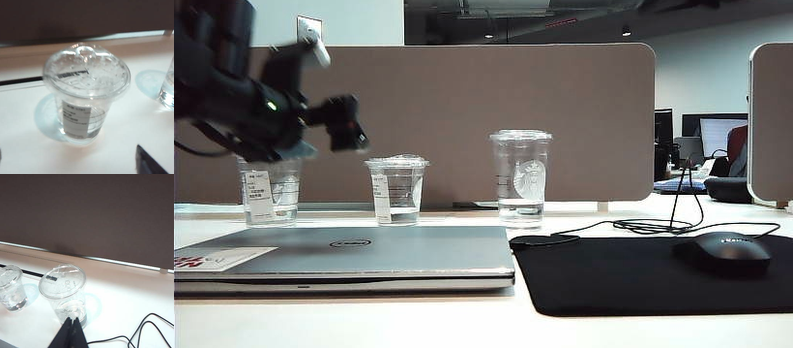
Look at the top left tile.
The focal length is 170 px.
Q1. Left or right: where is the coffee cup @ [86, 91] relative to the jaws?
A1. Right!

Q2. Looking at this photo, what's the depth of the coffee cup @ [86, 91], in centimetres? Round it.
A2. I'd estimate 18 centimetres.

